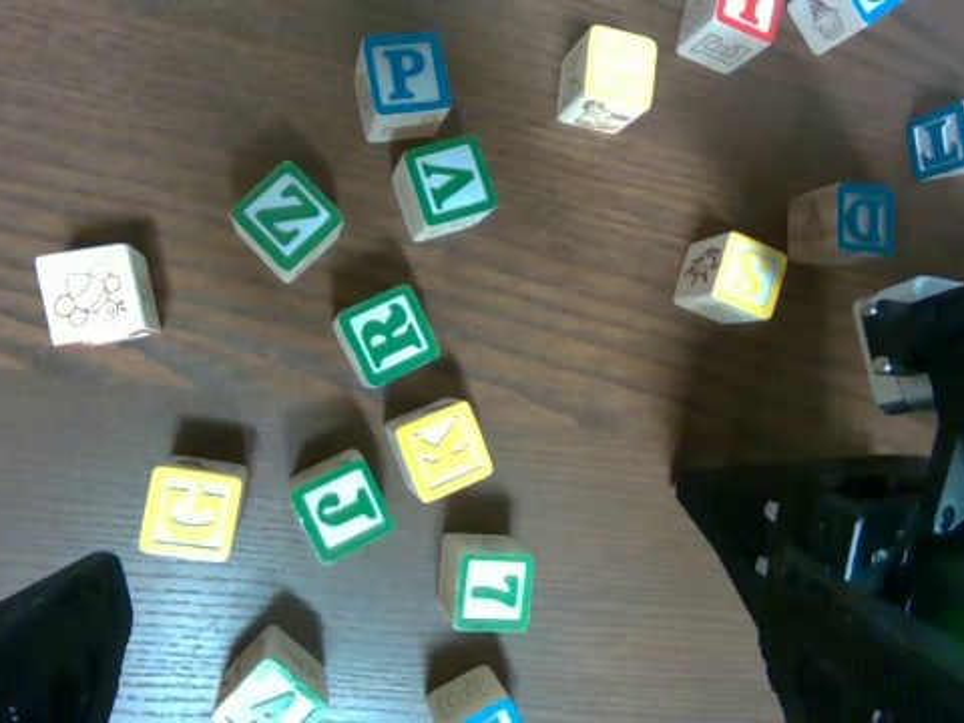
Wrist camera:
[INFO] the blue-framed wooden cube at column 400, row 73 forward separation from the jaw tips along the gripper's pointing direction: 19.5 centimeters.
[INFO] measured fingertip distance to the block at column 97, row 288: 17.7 centimeters.
[INFO] the dog cube at column 195, row 489 horizontal side vs hand: Left.
